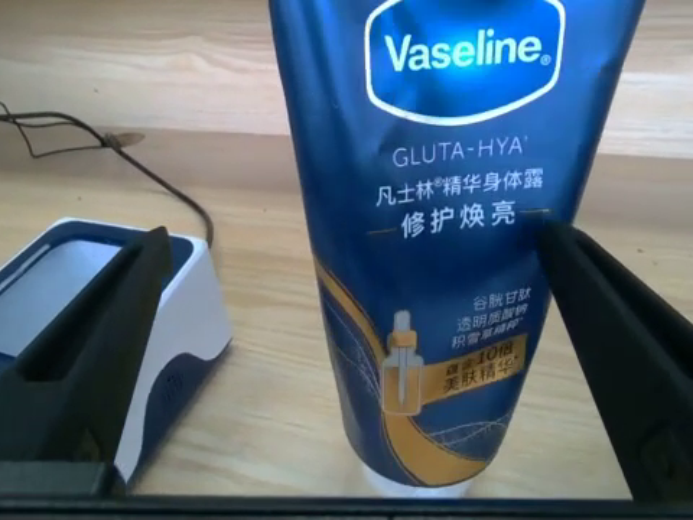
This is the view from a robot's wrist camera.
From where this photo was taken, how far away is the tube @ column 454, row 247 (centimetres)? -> about 10.6 centimetres
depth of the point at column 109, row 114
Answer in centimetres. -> about 54.9 centimetres
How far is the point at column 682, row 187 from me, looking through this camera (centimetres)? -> about 38.2 centimetres
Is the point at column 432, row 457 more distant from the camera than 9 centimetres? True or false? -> true
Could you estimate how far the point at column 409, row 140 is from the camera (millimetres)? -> about 90 millimetres
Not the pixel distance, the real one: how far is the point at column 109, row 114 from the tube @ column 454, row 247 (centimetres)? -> about 56.7 centimetres
